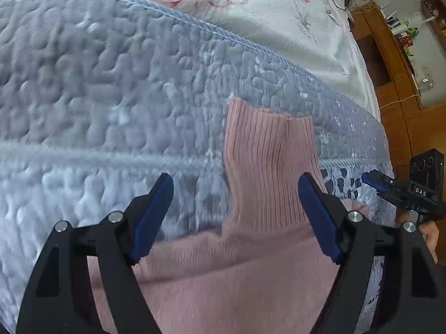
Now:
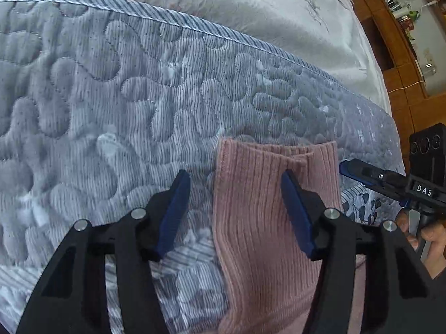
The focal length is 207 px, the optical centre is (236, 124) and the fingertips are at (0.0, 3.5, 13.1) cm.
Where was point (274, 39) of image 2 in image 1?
[268, 45]
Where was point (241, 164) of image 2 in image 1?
[243, 114]
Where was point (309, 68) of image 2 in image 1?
[293, 66]
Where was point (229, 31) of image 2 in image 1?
[239, 37]
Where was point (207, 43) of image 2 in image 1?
[226, 43]
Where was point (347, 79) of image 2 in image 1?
[330, 80]
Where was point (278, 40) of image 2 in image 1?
[271, 46]
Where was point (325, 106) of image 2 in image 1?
[305, 93]
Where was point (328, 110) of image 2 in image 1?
[307, 97]
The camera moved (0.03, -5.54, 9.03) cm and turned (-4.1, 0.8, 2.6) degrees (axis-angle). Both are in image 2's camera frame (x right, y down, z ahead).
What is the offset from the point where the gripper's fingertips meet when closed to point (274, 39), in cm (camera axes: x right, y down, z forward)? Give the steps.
Same point in image 1: (268, 45)
Lens distortion: too large to triangulate
Depth by eye ≈ 18.5 cm
Right of the camera ≈ 3.6 cm
Down from the camera ≈ -8.2 cm
From the fingertips = (right, down, depth) - fingertips = (3.6, -8.2, 18.5) - (0.0, 3.5, 13.1) = (3.6, -11.7, 5.4) cm
Is that point where the fingertips would close? no
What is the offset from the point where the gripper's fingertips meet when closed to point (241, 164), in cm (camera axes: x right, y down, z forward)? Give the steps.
Same point in image 1: (243, 114)
Lens distortion: small
With the camera's turn undone = (243, 114) rotated by (4.1, -0.8, -2.6) degrees = (239, 99)
Disparity in y = 99 - 164 = -65 px
Pixels from centre = 99 - 124 = -25 px
Depth = (focal length * move down - pixels from centre * move ahead) / disparity = (207 * (-5.54) - (-25) * 9.03) / (-65) = (-1146.78 - (-225.75)) / (-65) = -921.03 / (-65) = 14.2 cm
Right of the camera = (x - centre x) * depth / focal length = (241 - 236) * 14.2 / 207 = 0.3 cm
Down from the camera = (y - centre y) * depth / focal length = (164 - 124) * 14.2 / 207 = 2.7 cm
From the fingertips = (right, down, depth) - fingertips = (0.3, 2.7, 14.2) - (0.0, 3.5, 13.1) = (0.3, -0.8, 1.1) cm
Is that point where the fingertips would close? maybe
